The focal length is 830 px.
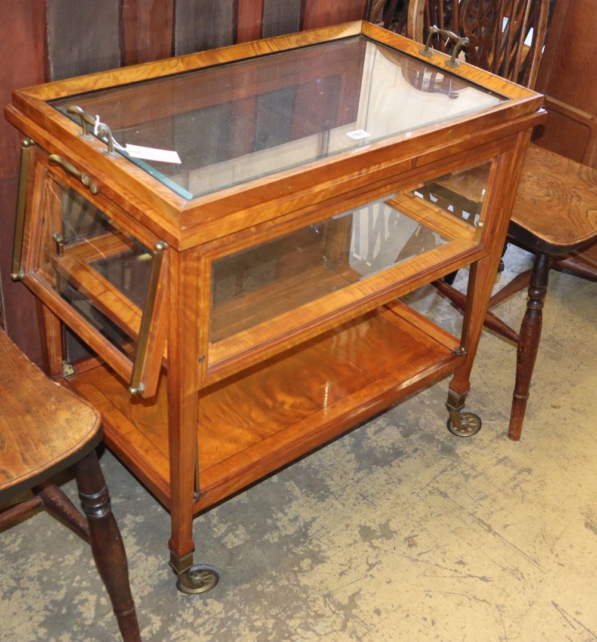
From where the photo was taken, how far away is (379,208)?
74.0 inches

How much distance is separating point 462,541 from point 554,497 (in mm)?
330

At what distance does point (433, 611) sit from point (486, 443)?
625 mm

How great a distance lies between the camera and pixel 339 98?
186cm

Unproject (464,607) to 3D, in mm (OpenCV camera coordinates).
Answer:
(395, 681, 1973)

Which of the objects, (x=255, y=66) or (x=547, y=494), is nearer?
(x=255, y=66)

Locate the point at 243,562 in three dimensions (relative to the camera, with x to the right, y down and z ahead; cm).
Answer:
(-13, 59, 202)

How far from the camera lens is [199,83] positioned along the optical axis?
182 centimetres

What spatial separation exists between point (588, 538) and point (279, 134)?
1.34 m

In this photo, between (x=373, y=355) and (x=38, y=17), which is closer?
(x=38, y=17)

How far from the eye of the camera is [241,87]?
1839mm

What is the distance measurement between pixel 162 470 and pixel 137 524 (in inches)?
12.4

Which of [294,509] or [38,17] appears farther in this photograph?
[294,509]

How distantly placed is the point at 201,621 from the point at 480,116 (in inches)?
50.3

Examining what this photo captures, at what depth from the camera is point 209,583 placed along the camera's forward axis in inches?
76.6

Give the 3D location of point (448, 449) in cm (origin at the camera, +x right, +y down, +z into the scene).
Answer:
(44, 37, 240)

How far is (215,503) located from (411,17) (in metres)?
1.36

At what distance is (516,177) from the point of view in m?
1.99

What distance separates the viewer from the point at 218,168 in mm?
1513

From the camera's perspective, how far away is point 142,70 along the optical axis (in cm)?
177

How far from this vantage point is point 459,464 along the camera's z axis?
2357 mm
